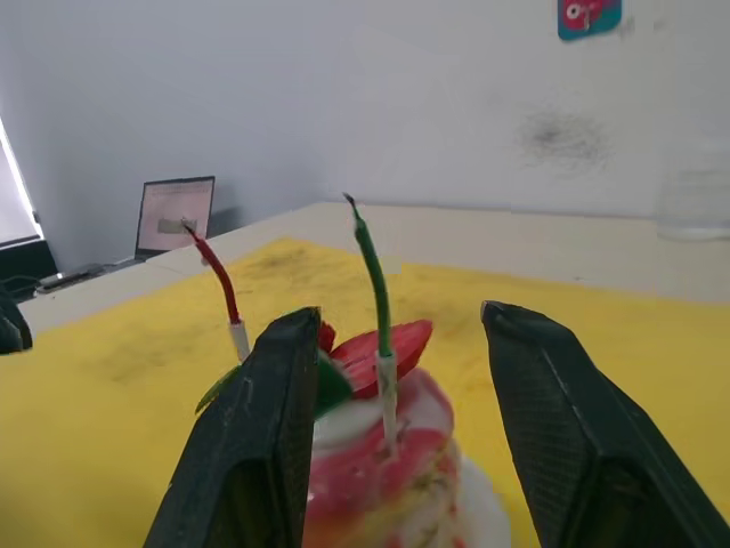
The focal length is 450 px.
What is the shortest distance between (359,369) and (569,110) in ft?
1.86

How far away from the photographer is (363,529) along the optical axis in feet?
0.35

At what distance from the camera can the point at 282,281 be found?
1.504 feet

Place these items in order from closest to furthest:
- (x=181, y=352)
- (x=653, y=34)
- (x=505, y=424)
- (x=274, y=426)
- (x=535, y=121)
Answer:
(x=274, y=426) < (x=505, y=424) < (x=181, y=352) < (x=653, y=34) < (x=535, y=121)

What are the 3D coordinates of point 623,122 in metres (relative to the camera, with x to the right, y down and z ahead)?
(0.314, -0.180, 0.530)

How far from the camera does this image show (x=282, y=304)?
397 millimetres

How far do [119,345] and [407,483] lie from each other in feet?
1.08

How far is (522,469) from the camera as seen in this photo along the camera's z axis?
0.08 meters

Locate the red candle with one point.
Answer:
(227, 290)

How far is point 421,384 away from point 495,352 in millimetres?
42

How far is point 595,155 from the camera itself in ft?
1.84

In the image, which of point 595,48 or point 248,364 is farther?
point 595,48

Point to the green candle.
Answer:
[380, 299]

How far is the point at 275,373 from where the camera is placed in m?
0.07

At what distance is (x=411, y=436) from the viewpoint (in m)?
0.12

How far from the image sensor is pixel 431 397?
0.13m

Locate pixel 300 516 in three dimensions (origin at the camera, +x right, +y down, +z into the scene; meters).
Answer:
(-0.010, 0.040, 0.071)

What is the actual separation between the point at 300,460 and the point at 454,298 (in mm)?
302
